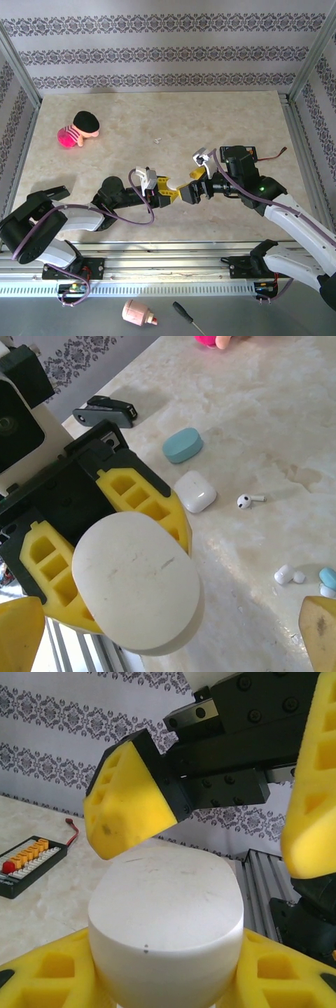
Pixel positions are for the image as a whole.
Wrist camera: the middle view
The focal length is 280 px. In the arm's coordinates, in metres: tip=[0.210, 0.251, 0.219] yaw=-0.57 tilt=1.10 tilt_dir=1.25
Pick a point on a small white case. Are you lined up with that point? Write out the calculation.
Small white case: at (196, 491)
Going straight down, the gripper lands at: (174, 612)
Error right in the picture ≈ -0.050 m, after correcting for the viewing angle (in raw pixels, the point is right of the landing spot)
Error up in the picture ≈ 0.189 m
Picture right, in the arm's axes = (cos(yaw), sin(yaw)) = (cos(-0.57), sin(-0.57)) = (0.842, -0.540)
Picture up, in the arm's axes = (-sin(yaw), cos(yaw)) = (0.540, 0.842)
Move = error right * picture right + error up * picture up = -0.050 * (0.842, -0.540) + 0.189 * (0.540, 0.842) = (0.060, 0.186) m
Target = tip + move = (0.210, 0.251) + (0.060, 0.186) = (0.270, 0.437) m
Length of the move = sqrt(0.060^2 + 0.186^2) = 0.195 m
Lined up (within 0.02 m)? 0.195 >= 0.02, so no
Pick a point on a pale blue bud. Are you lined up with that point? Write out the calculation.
Pale blue bud: at (329, 579)
Going straight down, the gripper lands at: (174, 612)
Error right in the picture ≈ 0.067 m
Error up in the picture ≈ 0.060 m
Picture right, in the arm's axes = (cos(yaw), sin(yaw)) = (cos(-0.57), sin(-0.57)) = (0.842, -0.540)
Picture up, in the arm's axes = (-sin(yaw), cos(yaw)) = (0.540, 0.842)
Move = error right * picture right + error up * picture up = 0.067 * (0.842, -0.540) + 0.060 * (0.540, 0.842) = (0.089, 0.014) m
Target = tip + move = (0.210, 0.251) + (0.089, 0.014) = (0.299, 0.265) m
Length of the move = sqrt(0.089^2 + 0.014^2) = 0.090 m
Lined up (within 0.02 m)? 0.090 >= 0.02, so no
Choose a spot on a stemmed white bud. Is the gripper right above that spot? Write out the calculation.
Stemmed white bud: at (249, 500)
Going straight down, the gripper lands at: (174, 612)
Error right in the picture ≈ 0.012 m
Error up in the picture ≈ 0.161 m
Picture right, in the arm's axes = (cos(yaw), sin(yaw)) = (cos(-0.57), sin(-0.57)) = (0.842, -0.540)
Picture up, in the arm's axes = (-sin(yaw), cos(yaw)) = (0.540, 0.842)
Move = error right * picture right + error up * picture up = 0.012 * (0.842, -0.540) + 0.161 * (0.540, 0.842) = (0.097, 0.129) m
Target = tip + move = (0.210, 0.251) + (0.097, 0.129) = (0.307, 0.380) m
Length of the move = sqrt(0.097^2 + 0.129^2) = 0.161 m
Lined up (within 0.02 m)? 0.161 >= 0.02, so no
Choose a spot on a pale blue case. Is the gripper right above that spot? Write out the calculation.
Pale blue case: at (181, 446)
Going straight down, the gripper lands at: (174, 612)
Error right in the picture ≈ -0.064 m, after correcting for the viewing angle (in raw pixels, the point is right of the landing spot)
Error up in the picture ≈ 0.271 m
Picture right, in the arm's axes = (cos(yaw), sin(yaw)) = (cos(-0.57), sin(-0.57)) = (0.842, -0.540)
Picture up, in the arm's axes = (-sin(yaw), cos(yaw)) = (0.540, 0.842)
Move = error right * picture right + error up * picture up = -0.064 * (0.842, -0.540) + 0.271 * (0.540, 0.842) = (0.092, 0.263) m
Target = tip + move = (0.210, 0.251) + (0.092, 0.263) = (0.302, 0.514) m
Length of the move = sqrt(0.092^2 + 0.263^2) = 0.279 m
Lined up (within 0.02 m)? 0.279 >= 0.02, so no
